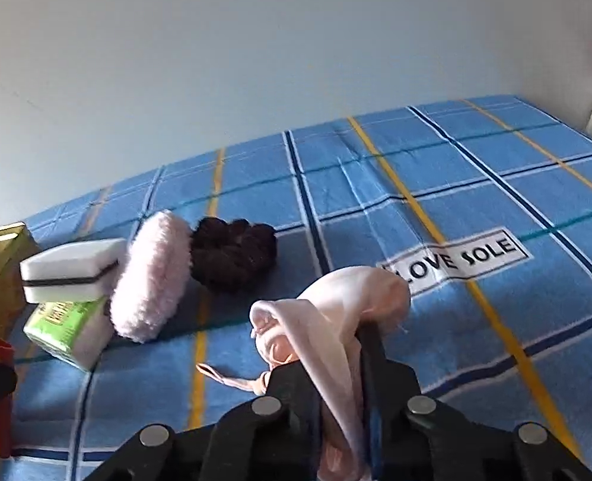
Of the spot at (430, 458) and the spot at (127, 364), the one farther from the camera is the spot at (127, 364).
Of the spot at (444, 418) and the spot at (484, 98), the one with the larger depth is the spot at (484, 98).
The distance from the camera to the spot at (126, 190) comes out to 40.5 cm.
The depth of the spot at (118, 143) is 41.4 cm.
